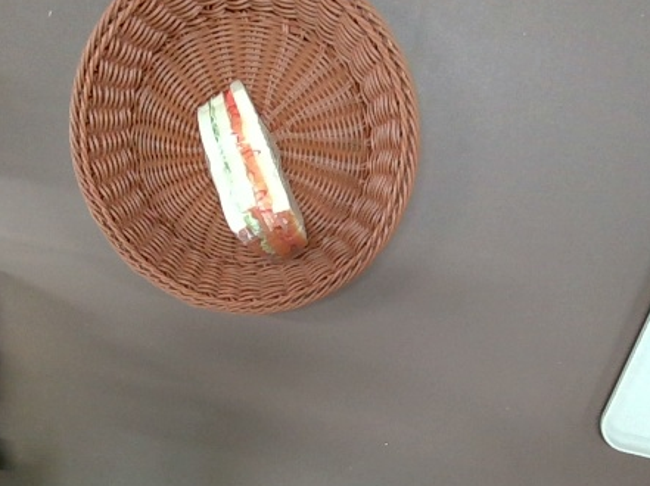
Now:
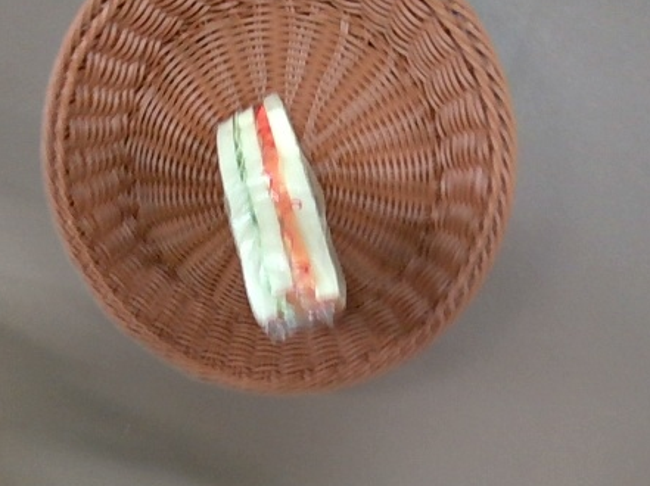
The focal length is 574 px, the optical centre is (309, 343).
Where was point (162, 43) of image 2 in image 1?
[153, 52]
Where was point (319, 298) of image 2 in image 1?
[275, 211]
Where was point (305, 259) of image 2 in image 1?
[264, 186]
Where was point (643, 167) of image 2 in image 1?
[523, 112]
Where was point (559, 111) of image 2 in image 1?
[452, 76]
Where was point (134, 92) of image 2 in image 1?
[135, 91]
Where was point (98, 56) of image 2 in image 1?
[107, 63]
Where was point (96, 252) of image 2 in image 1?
[113, 212]
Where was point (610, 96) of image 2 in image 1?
[489, 61]
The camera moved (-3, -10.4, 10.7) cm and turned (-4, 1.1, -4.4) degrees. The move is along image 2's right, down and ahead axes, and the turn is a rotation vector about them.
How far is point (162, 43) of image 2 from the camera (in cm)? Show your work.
In image 1: (153, 52)
Lens distortion: small
Corrected for the turn = (153, 52) rotated by (4, -1.1, 4.4) degrees = (160, -14)
Parallax in y = -14 − 43 = -57 px
Pixels from centre = -14 − 343 = -357 px
Depth = (focal length × move down − pixels from centre × move ahead) / parallax = (574 × (-10.4) − (-357) × 10.7) / (-57) = (-5969.6 − (-3819.9)) / (-57) = -2149.7 / (-57) = 37.7 cm
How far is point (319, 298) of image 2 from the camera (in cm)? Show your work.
In image 1: (275, 211)
Lens distortion: small
Corrected for the turn = (275, 211) rotated by (4, -1.1, 4.4) degrees = (275, 165)
Parallax in y = 165 − 298 = -133 px
Pixels from centre = 165 − 343 = -178 px
Depth = (focal length × move down − pixels from centre × move ahead) / parallax = (574 × (-10.4) − (-178) × 10.7) / (-133) = (-5969.6 − (-1904.6)) / (-133) = -4065 / (-133) = 30.6 cm
